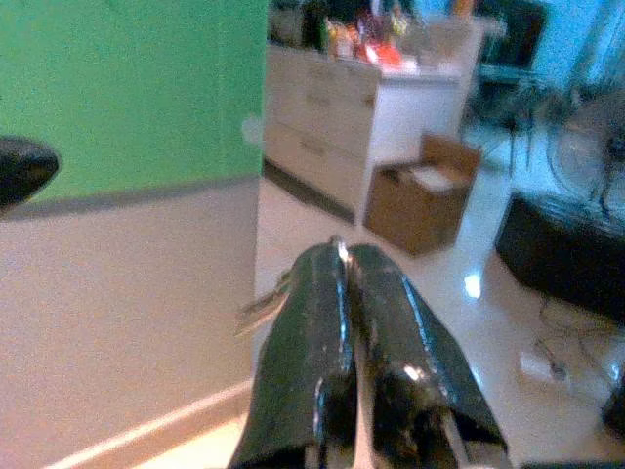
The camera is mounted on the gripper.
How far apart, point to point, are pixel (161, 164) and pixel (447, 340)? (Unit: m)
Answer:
I get 0.600 m.
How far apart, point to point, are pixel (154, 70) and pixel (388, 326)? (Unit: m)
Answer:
I get 0.579 m.
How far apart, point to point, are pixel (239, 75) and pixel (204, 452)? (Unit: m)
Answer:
I get 0.752 m.
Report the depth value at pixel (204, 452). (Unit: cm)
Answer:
It's about 83.4 cm away.
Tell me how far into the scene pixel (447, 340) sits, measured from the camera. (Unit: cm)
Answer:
Depth: 6.5 cm.
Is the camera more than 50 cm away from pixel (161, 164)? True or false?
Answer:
true
